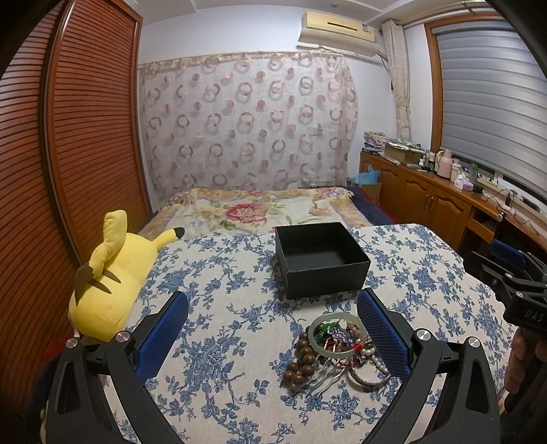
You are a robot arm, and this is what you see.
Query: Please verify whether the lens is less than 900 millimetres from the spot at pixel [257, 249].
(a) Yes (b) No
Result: a
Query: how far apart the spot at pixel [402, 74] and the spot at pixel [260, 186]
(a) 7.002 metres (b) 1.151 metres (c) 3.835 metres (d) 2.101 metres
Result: d
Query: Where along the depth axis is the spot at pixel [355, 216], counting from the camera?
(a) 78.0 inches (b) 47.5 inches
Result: b
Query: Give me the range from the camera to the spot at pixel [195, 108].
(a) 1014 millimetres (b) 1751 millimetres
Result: b
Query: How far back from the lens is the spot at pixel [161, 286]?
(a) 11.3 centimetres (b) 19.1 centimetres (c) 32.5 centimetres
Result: c
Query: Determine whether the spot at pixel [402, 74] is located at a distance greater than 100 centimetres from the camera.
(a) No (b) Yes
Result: b
